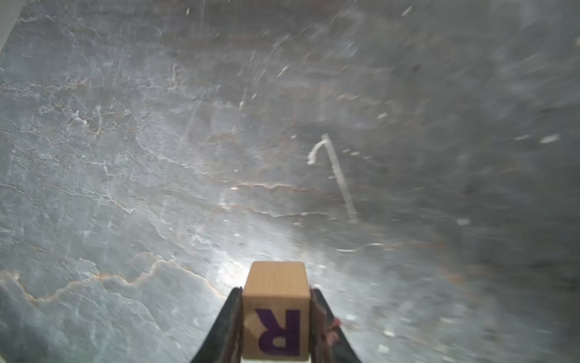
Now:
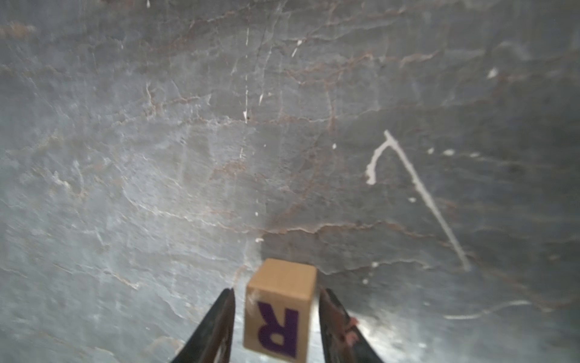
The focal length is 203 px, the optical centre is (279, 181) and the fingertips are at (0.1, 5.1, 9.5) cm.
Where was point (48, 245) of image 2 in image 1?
[53, 168]
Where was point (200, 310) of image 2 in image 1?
[179, 234]
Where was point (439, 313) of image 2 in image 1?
[334, 247]
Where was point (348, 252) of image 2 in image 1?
[289, 204]
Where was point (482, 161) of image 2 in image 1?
[369, 162]
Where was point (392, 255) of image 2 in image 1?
[314, 209]
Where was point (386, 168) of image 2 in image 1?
[320, 156]
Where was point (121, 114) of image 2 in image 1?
[148, 80]
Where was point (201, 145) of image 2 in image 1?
[206, 116]
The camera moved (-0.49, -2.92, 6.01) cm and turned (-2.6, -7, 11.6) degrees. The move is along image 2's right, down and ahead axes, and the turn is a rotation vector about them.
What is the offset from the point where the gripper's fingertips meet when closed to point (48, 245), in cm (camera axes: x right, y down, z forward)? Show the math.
Same point in image 1: (53, 168)
Lens distortion: small
Without the rotation = (53, 168) rotated by (2.6, 7, -11.6) degrees = (103, 199)
Parallax in x = 103 − 48 = 55 px
Pixels from centre = 103 − 279 = -176 px
Depth = (focal length × move right − pixels from centre × move ahead) / parallax = (203 × (-0.49) − (-176) × 6.01) / 55 = (-99.47 − (-1057.76)) / 55 = 958.29 / 55 = 17.4 cm
Right of the camera ≈ -19.9 cm
Down from the camera ≈ 5.1 cm
From the fingertips = (right, down, depth) − fingertips = (-19.9, 5.1, 17.4) − (0.1, 5.1, 9.5) = (-20.0, 0.0, 7.9) cm
If I closed now, would that point be between the fingertips? no
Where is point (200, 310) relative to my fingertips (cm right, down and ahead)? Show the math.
Same point in image 1: (179, 234)
Lens distortion: small
Without the rotation = (179, 234) rotated by (2.6, 7, -11.6) degrees = (220, 238)
Parallax in y = 238 − 310 = -72 px
Pixels from centre = 238 − 181 = 57 px
Depth = (focal length × move down − pixels from centre × move ahead) / parallax = (203 × (-2.92) − 57 × 6.01) / (-72) = (-592.76 − 342.57) / (-72) = -935.33 / (-72) = 13.0 cm
Right of the camera ≈ -5.1 cm
Down from the camera ≈ 7.7 cm
From the fingertips = (right, down, depth) − fingertips = (-5.1, 7.7, 13.0) − (0.1, 5.1, 9.5) = (-5.2, 2.6, 3.5) cm
If I closed now, would that point be between the fingertips? no
